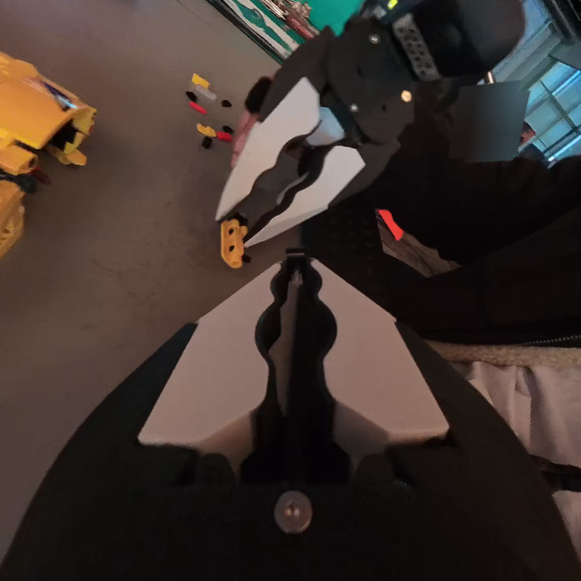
[request] What depth does the camera see pixel <146, 317> at? Round it. Don't use digits.
[reply] seven inches
[request] In this picture, how far from the camera is pixel <537, 349>? Round it. Don't use digits.
[reply] ten inches
[request] Please report the distance between the lens and pixel <378, 362>. Round it. Don't use digits.
[reply] three inches
[request] How far into the scene is pixel <438, 204>, counting from the camera? Round it. Don't use digits.
[reply] fourteen inches
[request] What is the distance between the camera and pixel <264, 48>? Round it. Don't use digits.
[reply] twenty-three inches
[request] What's the as-the-crow-flies distance from pixel <120, 375> to pixel <378, 362>? Round it. Don't use digits.
[reply] five inches
[request] Say the depth of pixel <120, 375>. Round it. Don't use digits.
[reply] six inches
[request] what is distance between pixel <438, 204> and pixel <537, 349>
Round it. Don't use digits.
[reply] seven inches
